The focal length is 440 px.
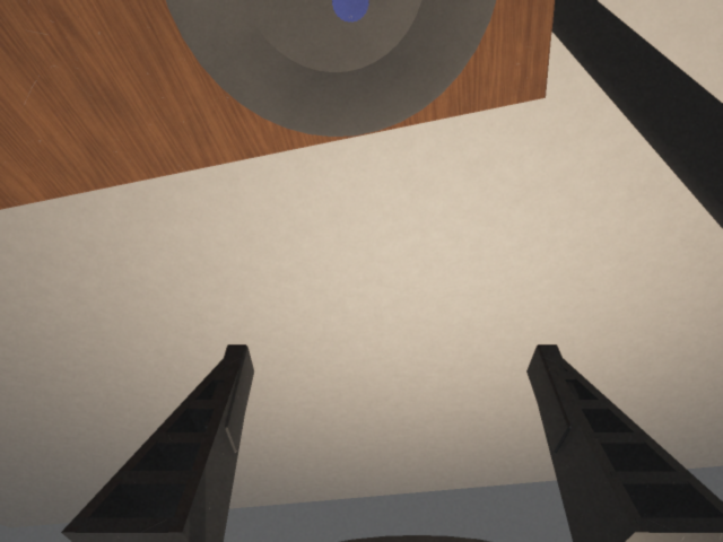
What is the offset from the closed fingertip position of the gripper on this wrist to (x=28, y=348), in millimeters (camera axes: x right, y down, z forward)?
(-1653, 352, 2032)

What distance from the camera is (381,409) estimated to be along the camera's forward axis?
274.5cm

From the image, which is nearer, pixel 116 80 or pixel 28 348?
pixel 116 80

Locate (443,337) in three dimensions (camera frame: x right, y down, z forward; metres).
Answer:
(0.404, 0.326, 2.184)

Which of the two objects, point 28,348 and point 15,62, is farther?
point 28,348

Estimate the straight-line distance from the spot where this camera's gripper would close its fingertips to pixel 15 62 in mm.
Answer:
366

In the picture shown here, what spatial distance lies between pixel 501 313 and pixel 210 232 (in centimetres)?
131.8

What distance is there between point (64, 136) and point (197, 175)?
1157 mm

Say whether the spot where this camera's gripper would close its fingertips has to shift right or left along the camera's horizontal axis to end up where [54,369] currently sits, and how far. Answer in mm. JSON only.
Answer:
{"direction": "left", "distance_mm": 1628}

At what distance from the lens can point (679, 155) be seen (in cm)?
56.5

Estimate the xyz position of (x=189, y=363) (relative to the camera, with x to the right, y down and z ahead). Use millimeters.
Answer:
(-900, 481, 2313)

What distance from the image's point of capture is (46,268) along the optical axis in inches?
69.95

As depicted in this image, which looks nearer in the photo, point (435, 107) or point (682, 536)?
point (682, 536)

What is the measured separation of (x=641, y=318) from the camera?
2105mm

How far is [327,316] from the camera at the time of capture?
204.5cm

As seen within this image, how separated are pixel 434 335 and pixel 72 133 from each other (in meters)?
1.951

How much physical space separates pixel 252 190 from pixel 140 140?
3.837 feet

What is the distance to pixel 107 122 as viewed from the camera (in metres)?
0.362

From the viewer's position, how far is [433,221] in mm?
1637

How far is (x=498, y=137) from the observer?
138.7 cm

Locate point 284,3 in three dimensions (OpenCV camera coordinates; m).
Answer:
(-0.052, -0.180, 0.298)

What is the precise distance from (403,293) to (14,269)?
62.58 inches

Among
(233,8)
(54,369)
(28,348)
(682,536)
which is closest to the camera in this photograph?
(682,536)

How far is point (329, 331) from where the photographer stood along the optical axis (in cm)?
213.0

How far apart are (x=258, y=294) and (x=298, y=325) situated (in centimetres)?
28.0

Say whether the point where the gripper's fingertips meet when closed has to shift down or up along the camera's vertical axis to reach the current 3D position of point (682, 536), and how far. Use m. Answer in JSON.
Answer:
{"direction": "down", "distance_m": 0.029}

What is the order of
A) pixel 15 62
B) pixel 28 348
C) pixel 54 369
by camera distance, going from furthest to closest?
pixel 54 369 → pixel 28 348 → pixel 15 62
